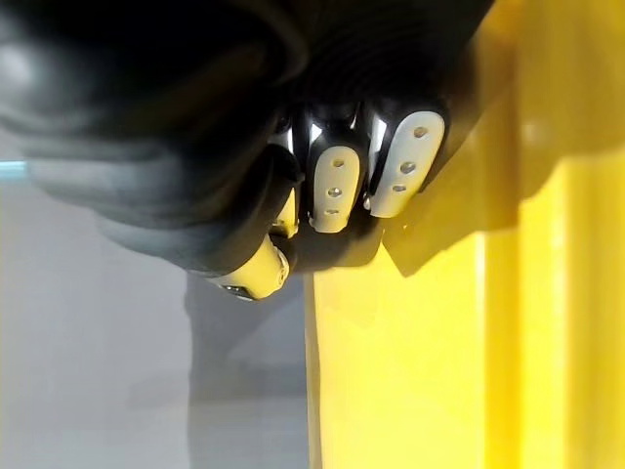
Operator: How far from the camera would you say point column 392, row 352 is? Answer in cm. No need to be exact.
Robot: approximately 19 centimeters
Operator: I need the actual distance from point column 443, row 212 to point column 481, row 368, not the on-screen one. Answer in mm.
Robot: approximately 69 millimeters
